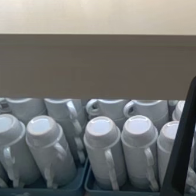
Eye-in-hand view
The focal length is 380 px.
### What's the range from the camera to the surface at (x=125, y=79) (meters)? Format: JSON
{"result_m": 0.458}

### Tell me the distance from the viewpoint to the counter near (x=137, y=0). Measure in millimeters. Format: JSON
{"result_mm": 464}

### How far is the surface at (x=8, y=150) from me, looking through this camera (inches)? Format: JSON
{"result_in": 32.2}

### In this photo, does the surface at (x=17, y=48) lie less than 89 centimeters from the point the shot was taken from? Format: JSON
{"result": true}

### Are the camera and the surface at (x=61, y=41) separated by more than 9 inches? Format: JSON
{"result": true}

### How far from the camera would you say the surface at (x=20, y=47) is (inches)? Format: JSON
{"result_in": 17.9}

